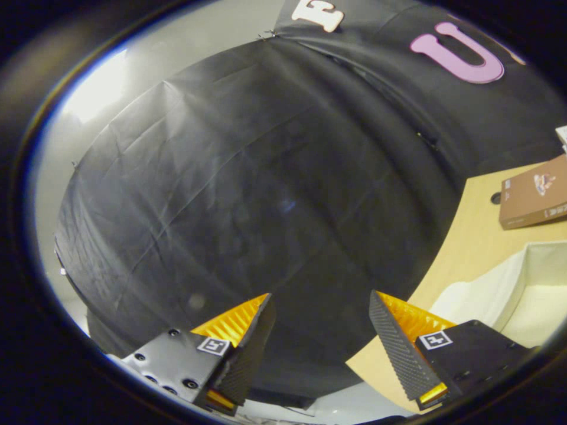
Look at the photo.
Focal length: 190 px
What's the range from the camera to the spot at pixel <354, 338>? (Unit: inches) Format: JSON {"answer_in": 19.5}
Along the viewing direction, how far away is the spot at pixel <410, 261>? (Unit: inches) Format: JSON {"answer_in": 21.8}
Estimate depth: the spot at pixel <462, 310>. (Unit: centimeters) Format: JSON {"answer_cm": 22.6}
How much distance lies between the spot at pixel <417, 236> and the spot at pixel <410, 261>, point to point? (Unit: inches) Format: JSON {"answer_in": 4.3}
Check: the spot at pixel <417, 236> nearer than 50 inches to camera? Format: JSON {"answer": true}
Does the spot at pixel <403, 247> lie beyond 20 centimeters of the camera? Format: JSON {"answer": true}
